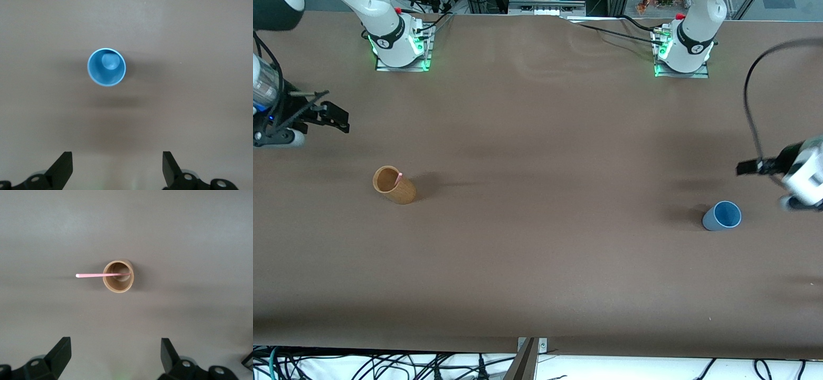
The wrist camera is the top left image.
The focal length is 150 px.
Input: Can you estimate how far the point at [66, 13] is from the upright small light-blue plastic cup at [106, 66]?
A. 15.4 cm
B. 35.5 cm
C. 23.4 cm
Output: A. 15.4 cm
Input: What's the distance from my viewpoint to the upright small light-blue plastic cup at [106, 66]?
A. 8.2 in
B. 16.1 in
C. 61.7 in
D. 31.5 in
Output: B. 16.1 in
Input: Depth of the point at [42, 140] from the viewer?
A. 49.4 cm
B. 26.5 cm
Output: A. 49.4 cm
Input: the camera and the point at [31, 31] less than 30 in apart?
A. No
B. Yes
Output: B. Yes
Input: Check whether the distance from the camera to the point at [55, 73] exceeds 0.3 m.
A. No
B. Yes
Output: B. Yes
